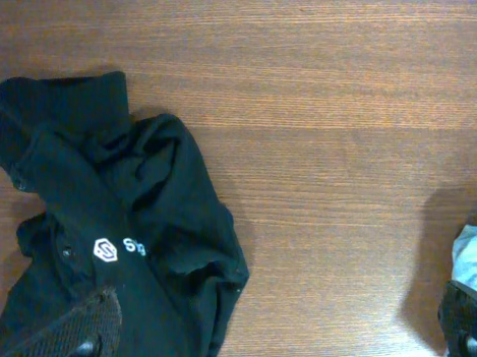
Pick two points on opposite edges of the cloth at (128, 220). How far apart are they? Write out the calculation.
True size ≈ 20.3 cm
Endpoints: (18, 229), (229, 212)
Size in the image = √((229 − 18)² + (229 − 212)²) = 212 px
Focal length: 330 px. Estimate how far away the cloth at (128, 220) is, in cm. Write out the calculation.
Depth = focal length × true size / size in the image = 330 × 20.3 / 212 = 31.6 cm
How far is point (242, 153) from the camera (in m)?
0.354
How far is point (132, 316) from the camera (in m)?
0.282
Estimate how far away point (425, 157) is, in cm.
35.6
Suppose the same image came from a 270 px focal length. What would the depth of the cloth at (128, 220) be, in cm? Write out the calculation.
Depth = focal length × true size / size in the image = 270 × 20.3 / 212 = 25.9 cm
